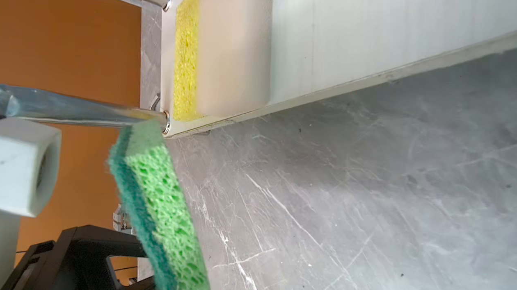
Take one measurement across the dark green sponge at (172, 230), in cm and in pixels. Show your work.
Actual size ≈ 2.1 cm
Endpoints: (141, 242), (192, 223)
Size in pixels = √((192 - 141)² + (242 - 223)²) = 54 px
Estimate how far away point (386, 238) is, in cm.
20.4
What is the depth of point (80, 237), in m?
0.18
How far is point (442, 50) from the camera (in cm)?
12.2
